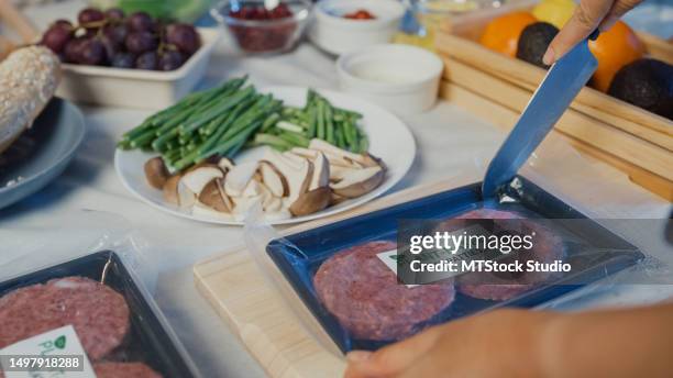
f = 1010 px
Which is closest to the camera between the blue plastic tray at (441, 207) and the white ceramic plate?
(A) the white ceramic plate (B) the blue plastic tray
B
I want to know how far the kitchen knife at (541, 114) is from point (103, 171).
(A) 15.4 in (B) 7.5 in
A
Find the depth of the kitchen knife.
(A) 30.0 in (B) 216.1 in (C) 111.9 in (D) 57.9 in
A
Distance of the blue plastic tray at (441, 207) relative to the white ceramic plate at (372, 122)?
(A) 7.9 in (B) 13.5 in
A
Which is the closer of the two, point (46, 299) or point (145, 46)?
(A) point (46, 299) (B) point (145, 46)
A
